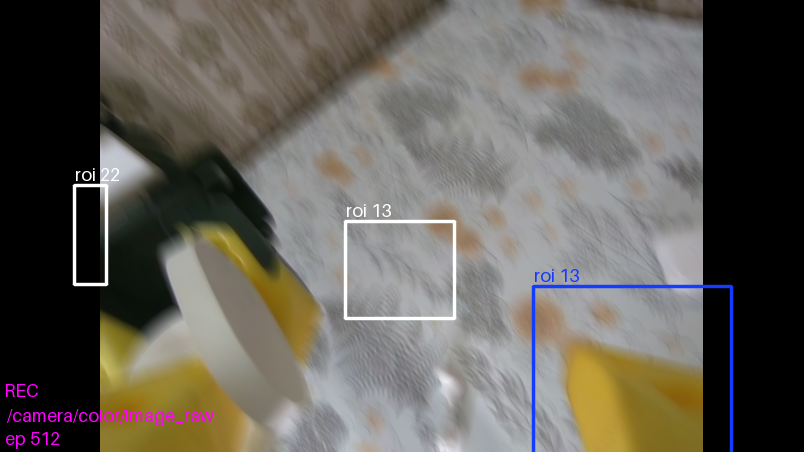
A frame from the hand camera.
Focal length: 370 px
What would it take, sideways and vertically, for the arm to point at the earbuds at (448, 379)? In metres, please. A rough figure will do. right: 0.04, down: 0.17
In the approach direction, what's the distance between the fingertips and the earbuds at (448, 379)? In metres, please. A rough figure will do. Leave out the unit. 0.15
